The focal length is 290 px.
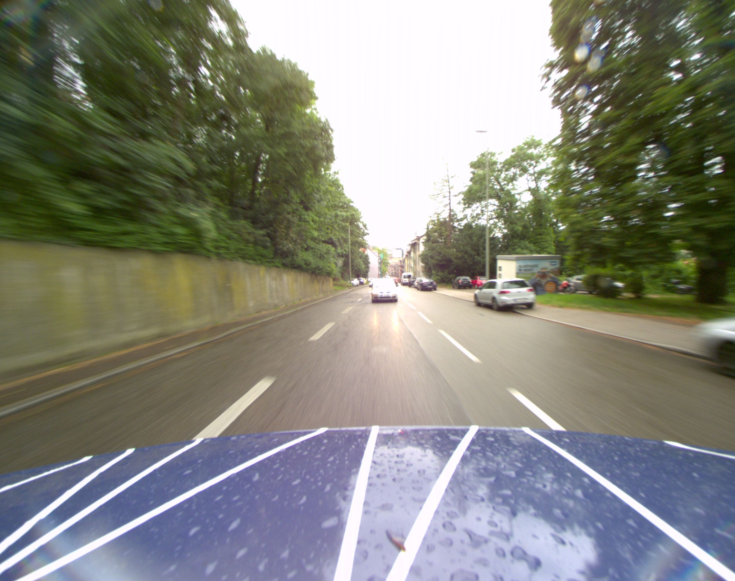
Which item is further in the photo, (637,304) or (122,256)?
(637,304)

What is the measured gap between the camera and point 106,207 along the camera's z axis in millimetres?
6216

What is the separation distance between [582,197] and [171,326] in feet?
56.3

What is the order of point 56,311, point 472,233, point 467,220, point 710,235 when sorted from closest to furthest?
point 56,311, point 710,235, point 472,233, point 467,220

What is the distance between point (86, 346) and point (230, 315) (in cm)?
550

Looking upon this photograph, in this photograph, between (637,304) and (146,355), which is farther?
(637,304)

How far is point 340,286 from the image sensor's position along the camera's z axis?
136ft

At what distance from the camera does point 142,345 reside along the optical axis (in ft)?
24.8

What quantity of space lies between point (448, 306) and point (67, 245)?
15.4 meters

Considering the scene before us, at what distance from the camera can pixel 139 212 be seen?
26.7ft

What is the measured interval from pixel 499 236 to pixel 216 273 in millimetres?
39180

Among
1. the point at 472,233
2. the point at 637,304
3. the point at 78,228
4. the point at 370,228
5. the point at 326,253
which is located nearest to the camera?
the point at 78,228

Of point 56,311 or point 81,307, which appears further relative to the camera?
point 81,307

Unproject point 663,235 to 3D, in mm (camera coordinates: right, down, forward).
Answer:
(10942, -2011, 10409)

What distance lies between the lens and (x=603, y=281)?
17403mm

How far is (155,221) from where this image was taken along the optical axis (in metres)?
8.50

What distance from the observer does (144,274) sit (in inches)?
301

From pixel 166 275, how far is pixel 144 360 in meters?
2.71

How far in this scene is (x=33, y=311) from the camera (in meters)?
5.29

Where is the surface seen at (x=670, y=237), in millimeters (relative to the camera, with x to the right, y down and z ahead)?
(11026, -1907, 10260)

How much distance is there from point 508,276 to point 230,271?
58.9ft

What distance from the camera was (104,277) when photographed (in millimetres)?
6579

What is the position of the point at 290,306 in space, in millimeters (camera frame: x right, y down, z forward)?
(-4683, 992, 18172)
